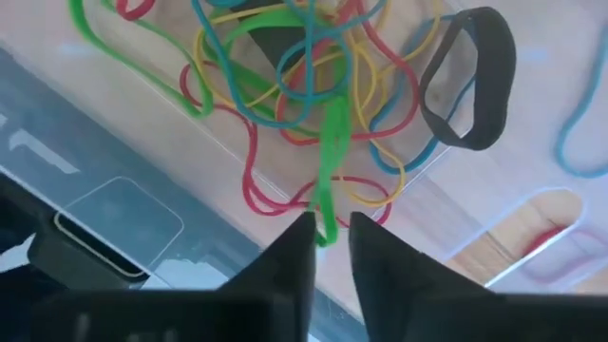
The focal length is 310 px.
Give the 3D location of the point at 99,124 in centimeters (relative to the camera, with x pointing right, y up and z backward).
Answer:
(-10.5, 2.4, -15.6)

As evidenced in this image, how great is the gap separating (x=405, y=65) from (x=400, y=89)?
10 mm

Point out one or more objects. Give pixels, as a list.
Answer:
- green band (331, 162)

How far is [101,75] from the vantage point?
14.7 centimetres

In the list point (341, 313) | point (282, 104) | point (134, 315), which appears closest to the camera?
point (134, 315)

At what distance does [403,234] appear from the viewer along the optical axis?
0.557ft

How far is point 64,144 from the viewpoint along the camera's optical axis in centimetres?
15.0

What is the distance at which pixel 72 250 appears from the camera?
0.402 feet

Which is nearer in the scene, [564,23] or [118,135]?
[564,23]

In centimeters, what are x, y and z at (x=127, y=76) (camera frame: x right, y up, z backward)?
(-8.4, 4.5, -14.6)

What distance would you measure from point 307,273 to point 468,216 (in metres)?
0.130

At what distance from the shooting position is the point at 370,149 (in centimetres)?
14.8

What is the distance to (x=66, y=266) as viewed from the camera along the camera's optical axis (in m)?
0.125

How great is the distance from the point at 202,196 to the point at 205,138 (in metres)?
0.033

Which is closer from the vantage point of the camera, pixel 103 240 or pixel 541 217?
pixel 103 240

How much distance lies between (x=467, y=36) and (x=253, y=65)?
0.301ft

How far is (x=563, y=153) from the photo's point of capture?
0.483ft

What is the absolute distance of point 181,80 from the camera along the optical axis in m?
0.144
